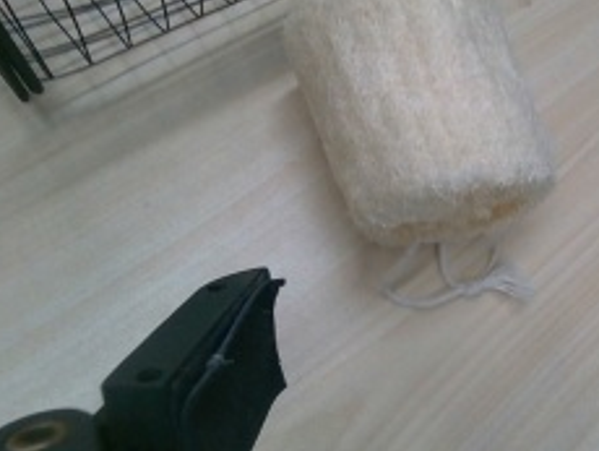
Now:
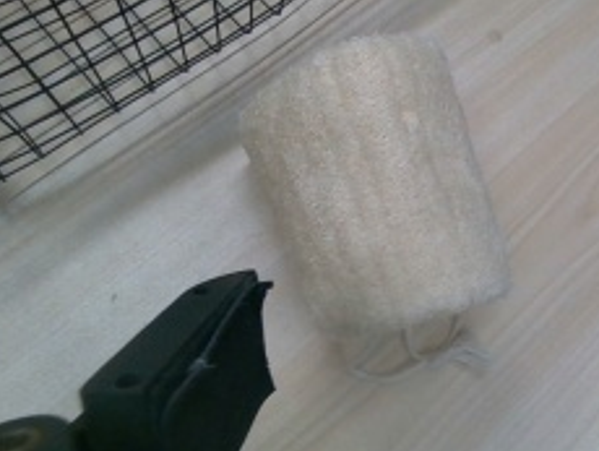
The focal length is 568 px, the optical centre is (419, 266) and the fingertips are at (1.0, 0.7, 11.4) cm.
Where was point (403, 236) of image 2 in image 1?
[449, 102]
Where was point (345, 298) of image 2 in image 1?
[388, 166]
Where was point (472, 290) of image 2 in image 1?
[518, 165]
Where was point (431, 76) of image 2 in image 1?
out of view
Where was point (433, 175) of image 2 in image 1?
[477, 53]
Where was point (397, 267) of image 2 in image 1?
[442, 130]
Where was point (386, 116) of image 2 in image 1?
out of view
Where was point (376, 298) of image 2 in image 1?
[422, 161]
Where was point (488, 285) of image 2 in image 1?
[533, 164]
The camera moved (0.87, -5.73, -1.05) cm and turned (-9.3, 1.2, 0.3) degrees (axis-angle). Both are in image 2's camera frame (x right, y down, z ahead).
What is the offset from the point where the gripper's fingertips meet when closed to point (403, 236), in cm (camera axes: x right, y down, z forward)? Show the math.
In image 1: (449, 102)
Lens distortion: small
Without the rotation = (449, 102) rotated by (9.3, -1.2, -0.3) degrees = (437, -4)
Shift in y = -4 - 236 = -240 px
Pixels from centre = -4 - 266 = -270 px
Depth = (focal length · move down - pixels from centre · move ahead) / shift = (568 · (-5.73) - (-270) · (-1.05)) / (-240) = (-3254.64 - 283.5) / (-240) = -3538.14 / (-240) = 14.7 cm
Right of the camera = (x - centre x) · depth / focal length = (403 - 419) · 14.7 / 568 = -0.4 cm
Down from the camera = (y - centre y) · depth / focal length = (236 - 266) · 14.7 / 568 = -0.8 cm
From the fingertips = (right, down, depth) - fingertips = (-0.4, -0.8, 14.7) - (1.0, 0.7, 11.4) = (-1.4, -1.5, 3.3) cm
Between the fingers? no
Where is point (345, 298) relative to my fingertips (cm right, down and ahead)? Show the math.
In image 1: (388, 166)
Lens distortion: small
Without the rotation = (388, 166) rotated by (9.3, -1.2, -0.3) degrees = (374, 67)
Shift in y = 67 - 298 = -231 px
Pixels from centre = 67 - 266 = -199 px
Depth = (focal length · move down - pixels from centre · move ahead) / shift = (568 · (-5.73) - (-199) · (-1.05)) / (-231) = (-3254.64 - 208.95) / (-231) = -3463.59 / (-231) = 15.0 cm
Right of the camera = (x - centre x) · depth / focal length = (345 - 419) · 15.0 / 568 = -2.0 cm
Down from the camera = (y - centre y) · depth / focal length = (298 - 266) · 15.0 / 568 = 0.8 cm
From the fingertips = (right, down, depth) - fingertips = (-2.0, 0.8, 15.0) - (1.0, 0.7, 11.4) = (-3.0, 0.1, 3.6) cm
Between the fingers? no
